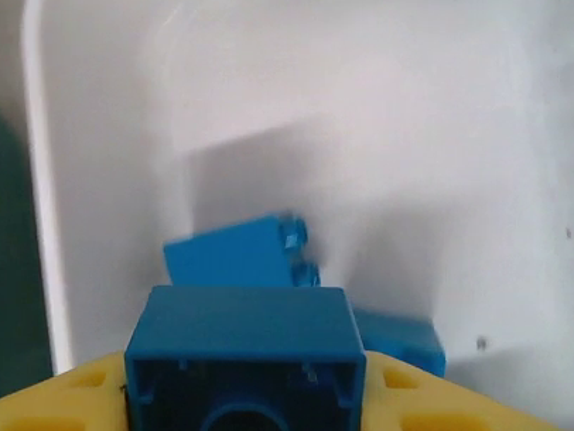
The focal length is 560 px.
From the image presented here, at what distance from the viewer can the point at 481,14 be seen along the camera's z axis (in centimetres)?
18.8

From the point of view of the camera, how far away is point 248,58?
201 mm

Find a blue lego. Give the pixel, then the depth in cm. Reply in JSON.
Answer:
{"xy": [243, 375], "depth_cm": 7.8}

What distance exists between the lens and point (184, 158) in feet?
0.68

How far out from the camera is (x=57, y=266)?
5.84 inches

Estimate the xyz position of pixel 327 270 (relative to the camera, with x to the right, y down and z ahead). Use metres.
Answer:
(0.014, 0.019, 0.201)

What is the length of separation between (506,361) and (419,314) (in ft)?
0.10

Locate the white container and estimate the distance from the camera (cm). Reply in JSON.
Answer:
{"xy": [72, 54], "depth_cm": 15.9}

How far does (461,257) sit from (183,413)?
0.448ft

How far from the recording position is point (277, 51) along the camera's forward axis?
7.84 inches

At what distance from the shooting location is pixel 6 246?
184mm

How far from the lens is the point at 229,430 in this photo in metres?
0.08

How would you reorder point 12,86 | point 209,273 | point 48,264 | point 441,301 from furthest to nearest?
point 12,86, point 441,301, point 209,273, point 48,264

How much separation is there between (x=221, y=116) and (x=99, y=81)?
0.05 meters

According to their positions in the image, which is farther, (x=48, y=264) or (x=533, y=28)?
(x=533, y=28)

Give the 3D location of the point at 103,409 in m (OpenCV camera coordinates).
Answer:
(-0.024, 0.025, 0.071)

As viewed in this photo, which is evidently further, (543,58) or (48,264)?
(543,58)

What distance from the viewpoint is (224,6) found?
19.9 cm

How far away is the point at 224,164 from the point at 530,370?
4.93 inches
